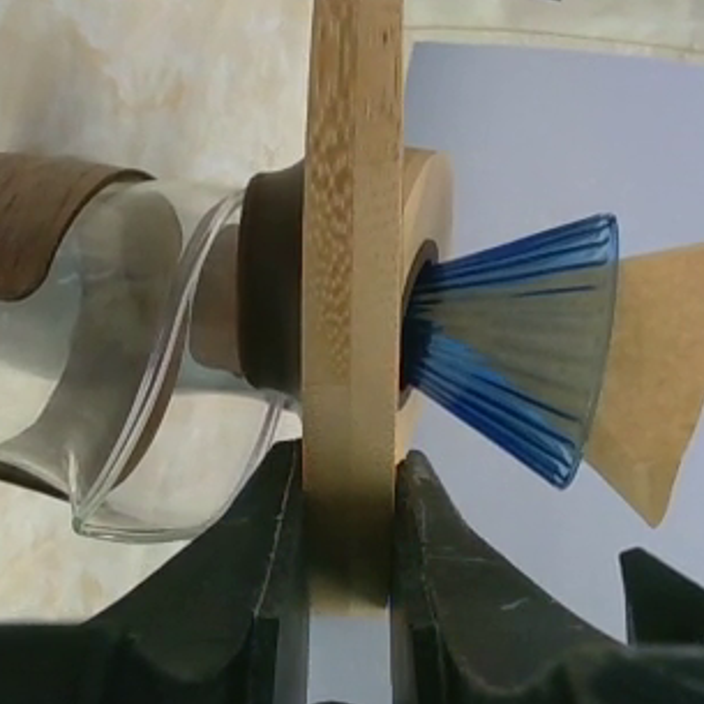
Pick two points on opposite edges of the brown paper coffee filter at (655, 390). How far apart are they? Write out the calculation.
Actual span ≈ 8.1 cm
Edges: (633, 507), (683, 247)
Span in the image = √((683 − 633)² + (507 − 247)²) = 265 px
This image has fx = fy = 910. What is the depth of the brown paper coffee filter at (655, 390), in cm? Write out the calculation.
Depth = focal length × actual span / span in the image = 910 × 8.1 / 265 = 27.8 cm
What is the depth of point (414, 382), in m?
0.321
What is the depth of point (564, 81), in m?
0.884
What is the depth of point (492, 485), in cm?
83.7
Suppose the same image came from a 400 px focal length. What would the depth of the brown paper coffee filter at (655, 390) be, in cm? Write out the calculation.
Depth = focal length × actual span / span in the image = 400 × 8.1 / 265 = 12.2 cm
